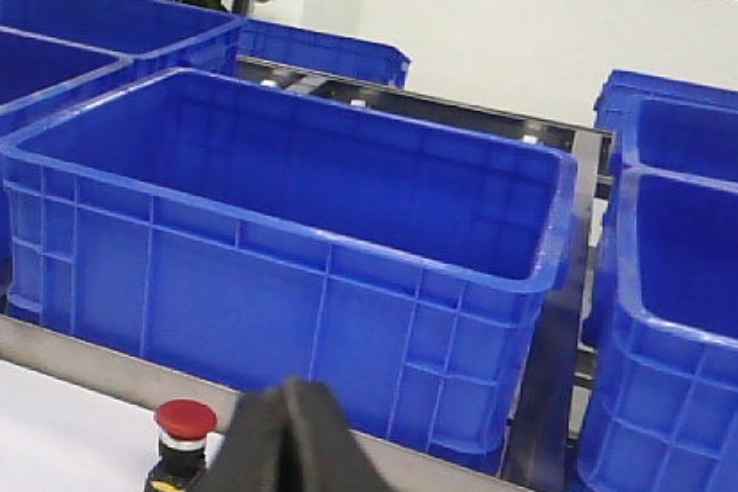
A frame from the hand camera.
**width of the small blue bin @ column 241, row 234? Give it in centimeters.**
42.0 cm

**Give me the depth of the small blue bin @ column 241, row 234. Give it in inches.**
24.6 in

